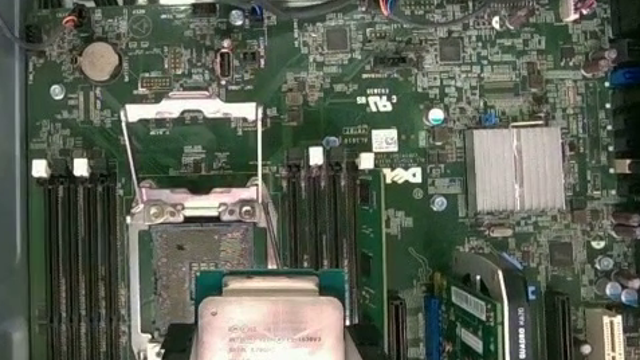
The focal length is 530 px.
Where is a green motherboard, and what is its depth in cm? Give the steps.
Position in the image: (357, 121)
Edge pixels: (28, 212), (618, 204)
Size in the image = √((618 − 28)² + (212 − 204)²) = 590 px
True size ≈ 30.2 cm
Distance = focal length × true size / size in the image = 530 × 30.2 / 590 = 27.1 cm
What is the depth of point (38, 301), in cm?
27.2
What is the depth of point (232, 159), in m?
0.274
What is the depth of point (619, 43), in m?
0.266
